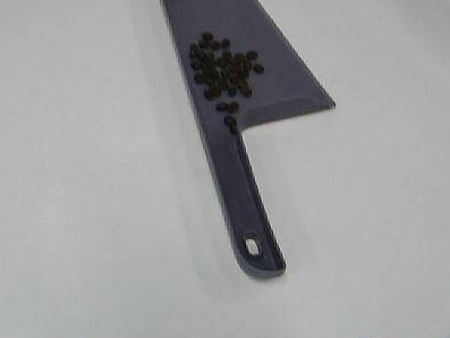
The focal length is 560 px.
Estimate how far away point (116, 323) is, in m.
0.377
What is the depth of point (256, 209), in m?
0.417
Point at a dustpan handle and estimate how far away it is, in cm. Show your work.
Pixel: (249, 209)
Endpoints: (223, 212), (261, 199)
Apparent size = sqrt((261 - 223)**2 + (212 - 199)**2) = 40 px
Real size ~ 3.0 cm
Distance = focal length * real size / apparent size = 560 * 3.0 / 40 = 42.0 cm
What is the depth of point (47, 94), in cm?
48.7
